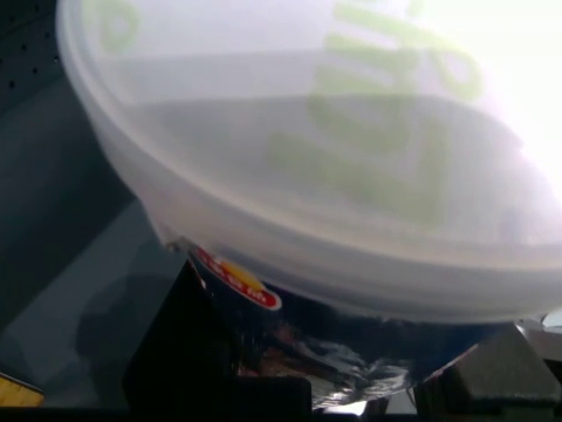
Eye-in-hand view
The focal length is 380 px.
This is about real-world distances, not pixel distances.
The straight-line distance between the spot at pixel (22, 218) and the spot at pixel (73, 223) is 4 centimeters.
The Euclidean distance from the spot at pixel (114, 197) to the spot at pixel (31, 271) measures 8 centimeters.
The camera depth at the spot at pixel (31, 271) is 26 centimeters.
The spot at pixel (114, 197) has a depth from the camera of 31 centimeters.
